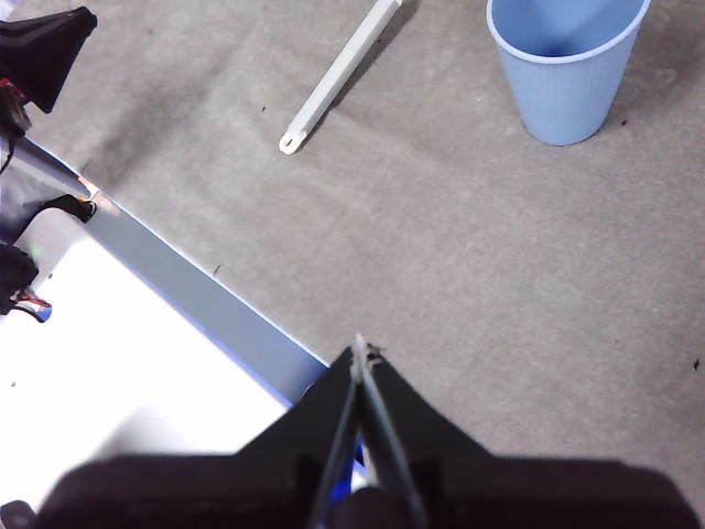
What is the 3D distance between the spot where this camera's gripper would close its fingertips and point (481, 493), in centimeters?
8.1

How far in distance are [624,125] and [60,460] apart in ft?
1.669

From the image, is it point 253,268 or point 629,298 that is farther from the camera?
point 253,268

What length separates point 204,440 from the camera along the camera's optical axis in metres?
0.378

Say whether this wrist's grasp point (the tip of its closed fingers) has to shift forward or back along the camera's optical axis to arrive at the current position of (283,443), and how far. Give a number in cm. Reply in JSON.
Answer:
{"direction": "back", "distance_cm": 5.2}

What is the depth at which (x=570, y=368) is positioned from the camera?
0.309m

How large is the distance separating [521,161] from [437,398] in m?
0.178

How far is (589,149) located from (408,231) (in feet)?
0.451

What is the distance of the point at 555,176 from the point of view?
348 millimetres

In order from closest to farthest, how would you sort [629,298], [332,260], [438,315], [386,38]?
1. [629,298]
2. [438,315]
3. [332,260]
4. [386,38]

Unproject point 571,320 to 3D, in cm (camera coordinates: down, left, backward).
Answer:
(3.6, -13.3, -31.7)

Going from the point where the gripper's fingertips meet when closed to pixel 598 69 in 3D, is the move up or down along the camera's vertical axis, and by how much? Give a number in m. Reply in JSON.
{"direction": "up", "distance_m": 0.127}

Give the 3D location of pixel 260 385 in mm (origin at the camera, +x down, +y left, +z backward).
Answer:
(93, 76, -377)

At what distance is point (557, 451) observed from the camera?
298 millimetres

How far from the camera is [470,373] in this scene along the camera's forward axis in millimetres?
328

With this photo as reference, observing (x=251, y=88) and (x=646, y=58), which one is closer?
(x=646, y=58)

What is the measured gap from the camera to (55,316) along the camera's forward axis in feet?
1.516

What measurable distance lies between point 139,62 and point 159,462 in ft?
1.904

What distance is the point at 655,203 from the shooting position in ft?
1.051

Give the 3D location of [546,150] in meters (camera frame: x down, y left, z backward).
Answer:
(-0.080, -0.132, -0.356)

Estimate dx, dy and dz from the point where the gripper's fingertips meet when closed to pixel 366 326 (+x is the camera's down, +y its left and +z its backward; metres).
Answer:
(0.021, -0.004, -0.228)

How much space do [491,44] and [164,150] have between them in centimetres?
31.5

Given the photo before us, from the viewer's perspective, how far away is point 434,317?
347mm

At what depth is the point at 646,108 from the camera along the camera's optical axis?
1.117ft

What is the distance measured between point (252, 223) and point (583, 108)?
264 mm

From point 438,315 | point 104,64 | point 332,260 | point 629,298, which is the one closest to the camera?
point 629,298

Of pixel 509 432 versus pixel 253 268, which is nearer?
pixel 509 432
